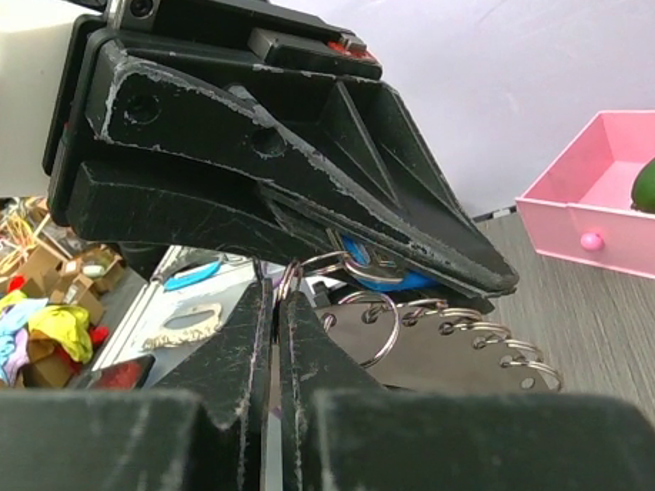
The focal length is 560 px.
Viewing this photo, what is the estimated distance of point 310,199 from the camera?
15.4 centimetres

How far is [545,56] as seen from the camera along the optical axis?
662 millimetres

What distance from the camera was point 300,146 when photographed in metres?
0.147

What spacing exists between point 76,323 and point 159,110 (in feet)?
9.220

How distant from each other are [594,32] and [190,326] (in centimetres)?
65.1

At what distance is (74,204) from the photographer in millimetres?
147

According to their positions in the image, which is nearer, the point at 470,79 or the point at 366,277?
the point at 366,277

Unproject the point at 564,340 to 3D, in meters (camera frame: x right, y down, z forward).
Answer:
(0.214, 0.086, 0.524)

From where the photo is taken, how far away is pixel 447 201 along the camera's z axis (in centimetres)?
17.7

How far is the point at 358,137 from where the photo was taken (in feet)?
0.565

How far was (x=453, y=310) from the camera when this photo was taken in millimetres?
164

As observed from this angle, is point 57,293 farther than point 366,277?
Yes

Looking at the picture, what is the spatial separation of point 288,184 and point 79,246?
3884 mm

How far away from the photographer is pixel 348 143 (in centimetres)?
17.5

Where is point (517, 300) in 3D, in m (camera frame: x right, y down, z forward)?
(0.193, 0.056, 0.587)

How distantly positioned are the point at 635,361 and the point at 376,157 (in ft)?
1.331

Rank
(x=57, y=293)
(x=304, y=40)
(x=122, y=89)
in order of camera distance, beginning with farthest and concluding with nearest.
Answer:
(x=57, y=293), (x=304, y=40), (x=122, y=89)

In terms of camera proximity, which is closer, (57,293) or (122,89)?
(122,89)

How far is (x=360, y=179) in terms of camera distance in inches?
6.58

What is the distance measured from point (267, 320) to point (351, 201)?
0.051 meters

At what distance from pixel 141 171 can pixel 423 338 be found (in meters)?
0.092

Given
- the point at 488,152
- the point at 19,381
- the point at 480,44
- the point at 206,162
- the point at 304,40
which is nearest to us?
the point at 206,162

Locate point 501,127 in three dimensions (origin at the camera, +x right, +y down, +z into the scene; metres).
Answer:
(0.221, -0.150, 0.724)
